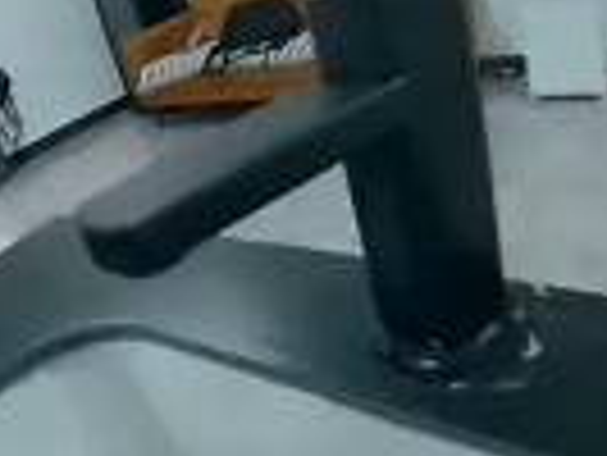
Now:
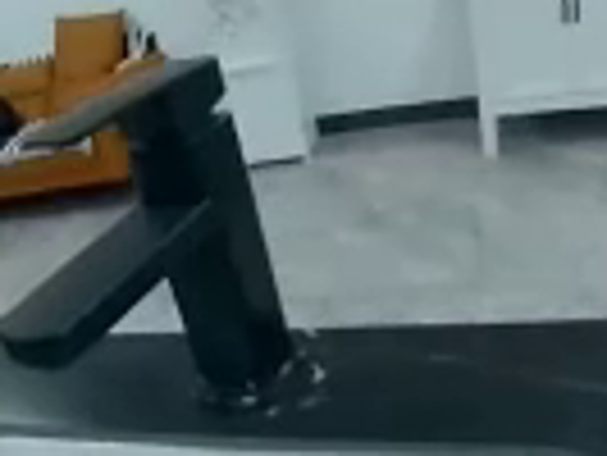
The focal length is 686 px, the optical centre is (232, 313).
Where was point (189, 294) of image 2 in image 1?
[372, 211]
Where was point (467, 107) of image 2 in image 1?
out of view
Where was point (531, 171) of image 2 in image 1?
out of view
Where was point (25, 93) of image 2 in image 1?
out of view
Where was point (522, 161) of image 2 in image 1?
out of view
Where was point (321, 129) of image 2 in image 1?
out of view
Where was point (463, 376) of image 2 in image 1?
out of view
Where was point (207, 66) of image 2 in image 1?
out of view
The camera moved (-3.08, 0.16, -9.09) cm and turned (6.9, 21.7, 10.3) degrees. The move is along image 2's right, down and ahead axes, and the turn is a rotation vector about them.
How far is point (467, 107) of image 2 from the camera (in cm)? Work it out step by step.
Same point in image 1: out of view, so can't triangulate
Depth ≈ 279.1 cm
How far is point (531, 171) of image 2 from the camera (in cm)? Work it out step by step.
Same point in image 1: out of view, so can't triangulate
Depth ≈ 222.9 cm
